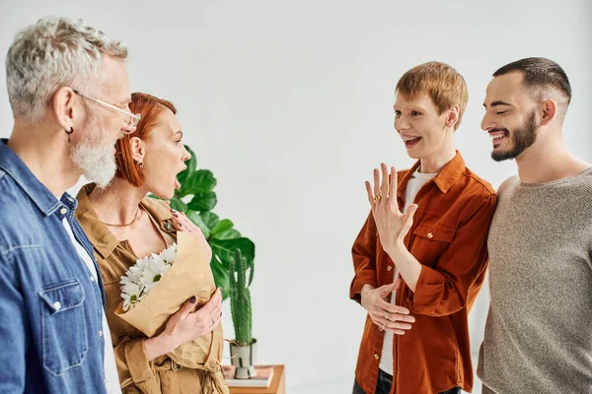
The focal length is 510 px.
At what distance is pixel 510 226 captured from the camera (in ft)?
5.02

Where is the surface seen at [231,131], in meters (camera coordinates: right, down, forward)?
(-0.45, -0.45, 3.50)

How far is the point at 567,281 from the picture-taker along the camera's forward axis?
1.39 metres

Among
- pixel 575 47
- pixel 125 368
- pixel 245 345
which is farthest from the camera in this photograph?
pixel 575 47

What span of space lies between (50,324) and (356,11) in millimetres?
2963

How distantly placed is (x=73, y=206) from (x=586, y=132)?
3.29 metres

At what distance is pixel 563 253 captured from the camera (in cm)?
139

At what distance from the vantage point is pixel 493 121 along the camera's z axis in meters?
1.56

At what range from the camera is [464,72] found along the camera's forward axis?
3477 mm

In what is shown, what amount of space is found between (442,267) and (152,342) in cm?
93

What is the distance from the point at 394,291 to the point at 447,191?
391 mm

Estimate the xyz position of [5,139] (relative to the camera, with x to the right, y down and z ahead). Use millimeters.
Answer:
(-647, -128, 1131)

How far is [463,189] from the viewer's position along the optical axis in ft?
5.57

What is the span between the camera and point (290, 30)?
342 centimetres

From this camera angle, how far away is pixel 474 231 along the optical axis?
1649 millimetres

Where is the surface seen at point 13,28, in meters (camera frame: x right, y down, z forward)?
(-1.92, -1.15, 3.46)

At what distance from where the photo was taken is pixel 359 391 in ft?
6.15

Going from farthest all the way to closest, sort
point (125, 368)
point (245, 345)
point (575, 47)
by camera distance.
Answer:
point (575, 47) > point (245, 345) > point (125, 368)

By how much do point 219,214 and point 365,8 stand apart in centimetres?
171

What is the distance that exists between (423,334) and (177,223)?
91cm

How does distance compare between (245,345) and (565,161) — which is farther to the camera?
(245,345)

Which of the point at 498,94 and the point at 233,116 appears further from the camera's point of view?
the point at 233,116

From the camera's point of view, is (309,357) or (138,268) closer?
(138,268)
